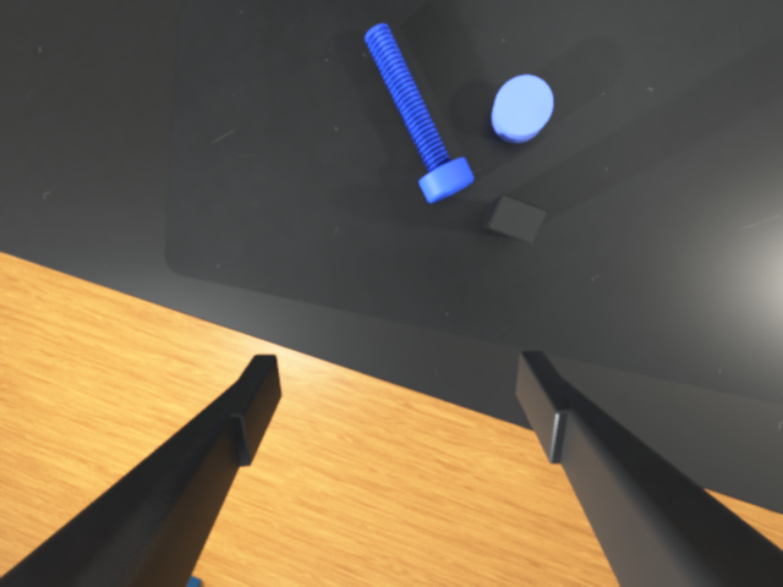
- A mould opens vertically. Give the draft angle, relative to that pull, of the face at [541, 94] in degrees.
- 90 deg
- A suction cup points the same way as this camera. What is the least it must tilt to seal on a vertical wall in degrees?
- 76 deg
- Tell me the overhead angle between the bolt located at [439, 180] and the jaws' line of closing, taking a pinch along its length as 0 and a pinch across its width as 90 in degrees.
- 64 deg
